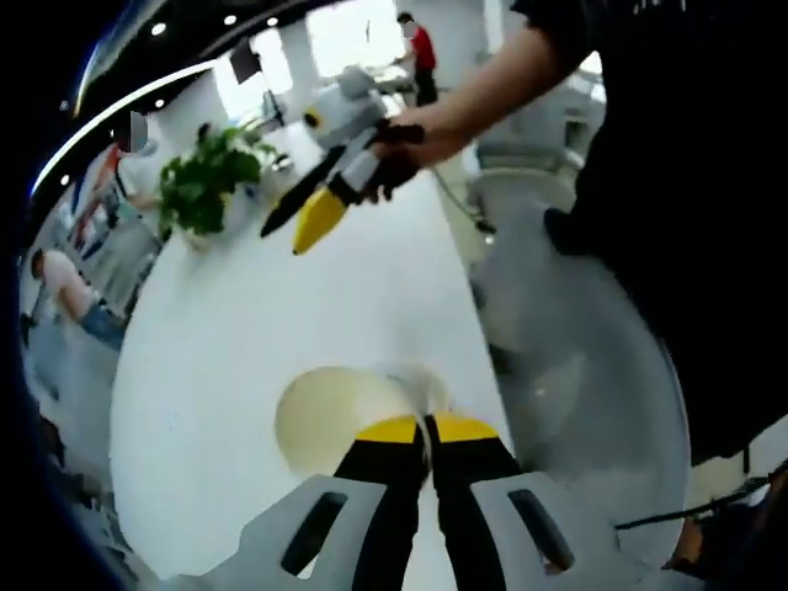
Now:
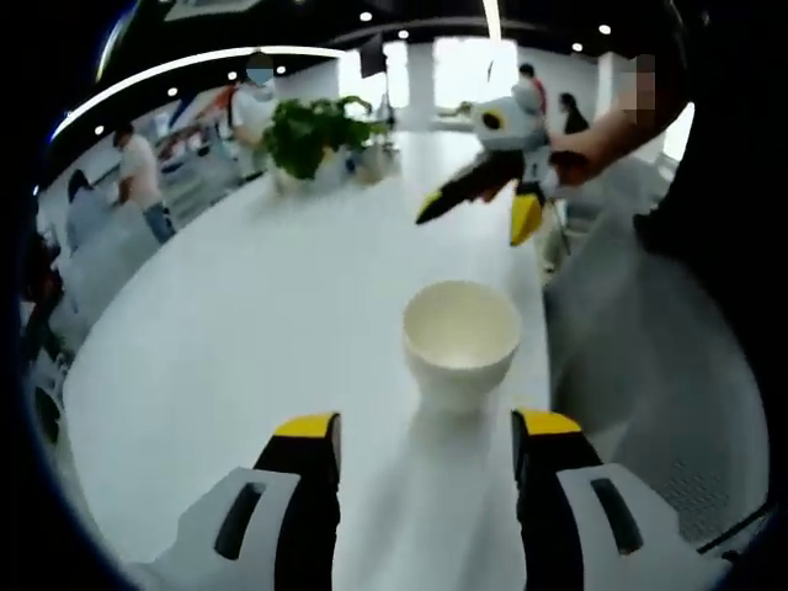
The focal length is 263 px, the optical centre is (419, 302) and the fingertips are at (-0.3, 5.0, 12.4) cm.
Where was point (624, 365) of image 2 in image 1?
[554, 348]
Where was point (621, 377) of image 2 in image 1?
[553, 359]
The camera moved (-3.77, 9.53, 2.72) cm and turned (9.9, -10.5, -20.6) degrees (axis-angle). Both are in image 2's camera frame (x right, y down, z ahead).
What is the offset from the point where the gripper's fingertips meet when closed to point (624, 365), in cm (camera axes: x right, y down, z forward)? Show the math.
In image 1: (554, 348)
Lens distortion: large, but it mostly cancels out here
Corrected for the turn = (554, 348) rotated by (-9.9, 10.5, 20.6) degrees = (593, 469)
Disparity in y = 469 - 365 = 104 px
Pixels from centre = 469 - 302 = 167 px
Depth = (focal length * move down - pixels from centre * move ahead) / disparity = (263 * 9.53 - 167 * 2.72) / 104 = (2506.39 - 454.24) / 104 = 2052.15 / 104 = 19.7 cm
Right of the camera ≈ 20.5 cm
Down from the camera ≈ 6.3 cm
Offset = (right, down, depth) - fingertips = (20.5, 6.3, 19.7) - (-0.3, 5.0, 12.4) = (20.8, 1.3, 7.3) cm
Would closing now pinch that exact spot? no
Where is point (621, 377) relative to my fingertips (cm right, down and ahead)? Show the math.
In image 1: (553, 359)
Lens distortion: large, but it mostly cancels out here
Corrected for the turn = (553, 359) rotated by (-9.9, 10.5, 20.6) degrees = (588, 481)
Disparity in y = 481 - 377 = 104 px
Pixels from centre = 481 - 302 = 179 px
Depth = (focal length * move down - pixels from centre * move ahead) / disparity = (263 * 9.53 - 179 * 2.72) / 104 = (2506.39 - 486.88) / 104 = 2019.51 / 104 = 19.4 cm
Right of the camera ≈ 19.9 cm
Down from the camera ≈ 7.4 cm
Offset = (right, down, depth) - fingertips = (19.9, 7.4, 19.4) - (-0.3, 5.0, 12.4) = (20.2, 2.4, 7.0) cm
Would closing now pinch that exact spot? no
